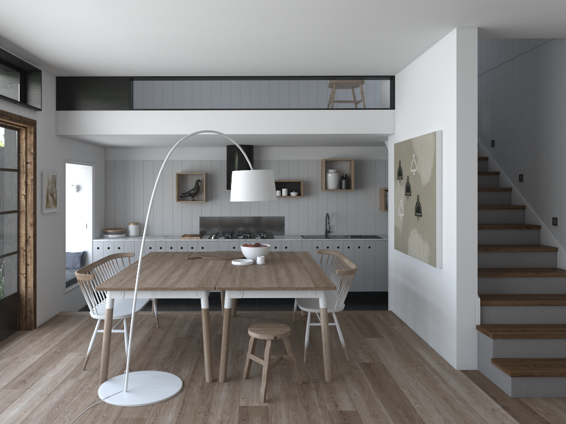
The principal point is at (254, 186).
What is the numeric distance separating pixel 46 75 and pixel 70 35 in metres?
1.51

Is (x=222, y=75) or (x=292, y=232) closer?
(x=222, y=75)

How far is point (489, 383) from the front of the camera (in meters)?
3.77

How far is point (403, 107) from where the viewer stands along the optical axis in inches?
217

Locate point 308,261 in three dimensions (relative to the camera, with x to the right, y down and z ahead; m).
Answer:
(0.56, 0.78, 5.05)

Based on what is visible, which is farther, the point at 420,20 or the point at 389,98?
the point at 389,98

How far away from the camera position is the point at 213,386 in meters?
3.73

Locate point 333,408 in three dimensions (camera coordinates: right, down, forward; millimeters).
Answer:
(545, 1532, 3351)

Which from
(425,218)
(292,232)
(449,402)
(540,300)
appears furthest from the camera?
(292,232)

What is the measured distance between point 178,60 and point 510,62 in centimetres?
370

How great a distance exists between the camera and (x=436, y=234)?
4354mm

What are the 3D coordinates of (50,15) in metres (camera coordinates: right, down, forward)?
(-1.58, -1.31, 3.75)

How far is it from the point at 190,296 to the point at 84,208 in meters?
3.91

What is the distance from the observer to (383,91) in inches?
232

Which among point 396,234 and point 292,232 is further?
point 292,232

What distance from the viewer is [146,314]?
5833mm

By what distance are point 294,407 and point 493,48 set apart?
4816mm

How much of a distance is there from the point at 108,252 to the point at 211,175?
6.37ft

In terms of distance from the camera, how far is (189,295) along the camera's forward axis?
385cm

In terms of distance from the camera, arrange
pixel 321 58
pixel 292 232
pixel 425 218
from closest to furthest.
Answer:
pixel 425 218 < pixel 321 58 < pixel 292 232

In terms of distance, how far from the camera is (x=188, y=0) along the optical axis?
345cm

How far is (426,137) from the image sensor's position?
15.0ft

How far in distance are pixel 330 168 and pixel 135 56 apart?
3.83 m
